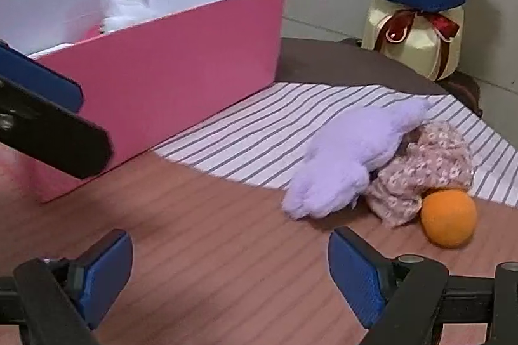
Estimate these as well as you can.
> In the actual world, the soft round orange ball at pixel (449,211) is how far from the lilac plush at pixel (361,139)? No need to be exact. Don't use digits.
seventy-nine millimetres
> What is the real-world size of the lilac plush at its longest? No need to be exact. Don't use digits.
one hundred four millimetres
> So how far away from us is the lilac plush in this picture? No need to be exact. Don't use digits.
three hundred ten millimetres
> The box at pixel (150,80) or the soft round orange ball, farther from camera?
the box
